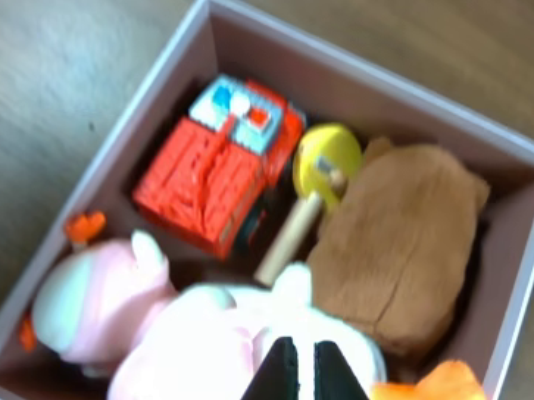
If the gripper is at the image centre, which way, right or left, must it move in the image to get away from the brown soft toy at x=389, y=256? Left.
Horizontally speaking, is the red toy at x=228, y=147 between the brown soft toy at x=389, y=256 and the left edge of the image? Yes.
